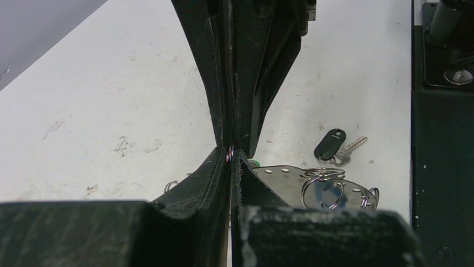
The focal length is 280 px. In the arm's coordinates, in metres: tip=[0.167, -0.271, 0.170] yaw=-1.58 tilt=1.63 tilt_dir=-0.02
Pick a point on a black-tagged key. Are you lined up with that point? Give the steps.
Black-tagged key: pixel (332, 140)
Going straight down, the gripper lands at: (264, 253)
Offset right in the picture: about 0.086 m
Offset up in the picture: about 0.118 m
Picture right, in the arm's axes = (cos(yaw), sin(yaw)) = (cos(-1.58), sin(-1.58)) = (-0.009, -1.000)
Picture up, in the arm's axes = (-sin(yaw), cos(yaw)) = (1.000, -0.009)
Move = offset right * picture right + offset up * picture up = 0.086 * (-0.009, -1.000) + 0.118 * (1.000, -0.009) = (0.117, -0.087) m
Target = tip + move = (0.167, -0.271) + (0.117, -0.087) = (0.284, -0.358) m
Distance to move = sqrt(0.117^2 + (-0.087)^2) = 0.146 m
Lined up (within 0.02 m)? 0.146 >= 0.02, so no
